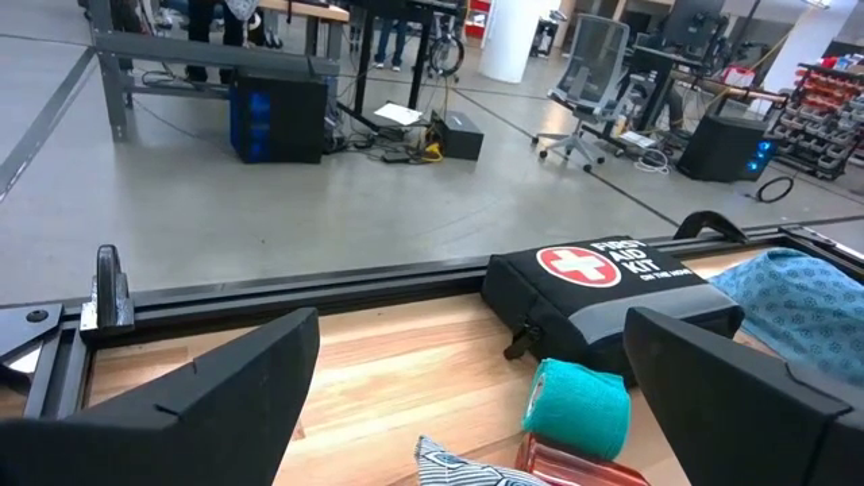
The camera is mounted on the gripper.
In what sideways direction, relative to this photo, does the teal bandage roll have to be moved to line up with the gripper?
left

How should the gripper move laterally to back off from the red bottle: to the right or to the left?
left

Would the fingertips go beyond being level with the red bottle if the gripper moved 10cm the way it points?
yes

